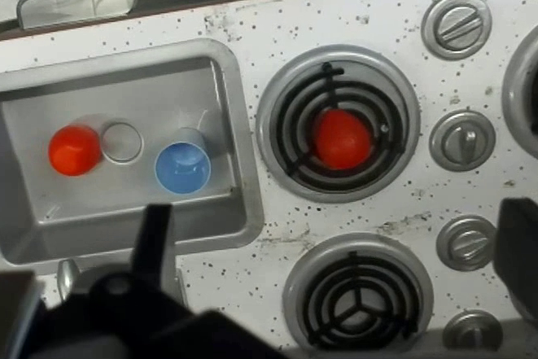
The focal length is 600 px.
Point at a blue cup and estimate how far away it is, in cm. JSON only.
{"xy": [183, 166], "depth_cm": 49.9}
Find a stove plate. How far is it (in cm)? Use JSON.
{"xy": [279, 98], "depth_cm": 47.5}
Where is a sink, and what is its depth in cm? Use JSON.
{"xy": [240, 133], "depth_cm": 49.4}
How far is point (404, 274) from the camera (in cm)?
52.6
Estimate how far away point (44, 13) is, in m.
0.585
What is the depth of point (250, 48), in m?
0.475
